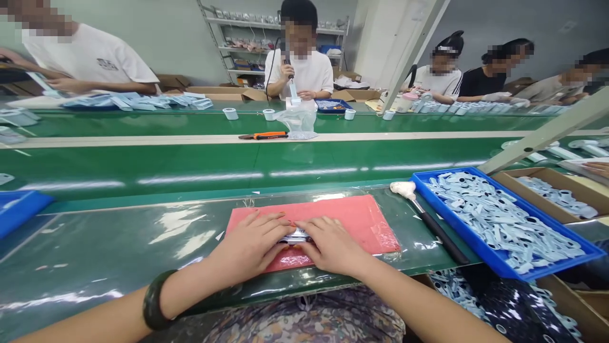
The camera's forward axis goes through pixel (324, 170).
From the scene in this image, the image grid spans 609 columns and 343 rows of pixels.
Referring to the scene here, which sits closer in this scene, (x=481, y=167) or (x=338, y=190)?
(x=338, y=190)

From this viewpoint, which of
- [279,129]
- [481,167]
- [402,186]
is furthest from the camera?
[279,129]

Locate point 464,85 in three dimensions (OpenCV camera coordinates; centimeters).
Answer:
(140.7, -114.0, 151.2)

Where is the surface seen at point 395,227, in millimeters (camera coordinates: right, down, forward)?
(168, 174, 356)

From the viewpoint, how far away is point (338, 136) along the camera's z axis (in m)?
0.713

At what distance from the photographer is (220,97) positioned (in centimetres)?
109.0

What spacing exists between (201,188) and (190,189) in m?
0.027

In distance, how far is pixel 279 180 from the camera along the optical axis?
1.502ft

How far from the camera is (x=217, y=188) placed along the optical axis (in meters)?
0.427

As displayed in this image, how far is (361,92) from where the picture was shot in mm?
1597

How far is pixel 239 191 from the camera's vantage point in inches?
16.44

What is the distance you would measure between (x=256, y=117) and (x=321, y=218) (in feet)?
2.624

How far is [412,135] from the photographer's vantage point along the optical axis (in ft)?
2.381

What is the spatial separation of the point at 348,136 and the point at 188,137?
2.215 feet

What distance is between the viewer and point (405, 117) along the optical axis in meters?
1.089

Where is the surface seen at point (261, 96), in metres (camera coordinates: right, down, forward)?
(-0.474, -0.739, 1.129)

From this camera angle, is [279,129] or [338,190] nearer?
[338,190]

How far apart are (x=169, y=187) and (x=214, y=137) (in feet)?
1.032

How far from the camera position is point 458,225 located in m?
0.348

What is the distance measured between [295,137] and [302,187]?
1.101 feet

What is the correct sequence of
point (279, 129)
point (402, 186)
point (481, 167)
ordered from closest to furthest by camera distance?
1. point (402, 186)
2. point (481, 167)
3. point (279, 129)

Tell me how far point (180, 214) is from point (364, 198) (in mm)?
456
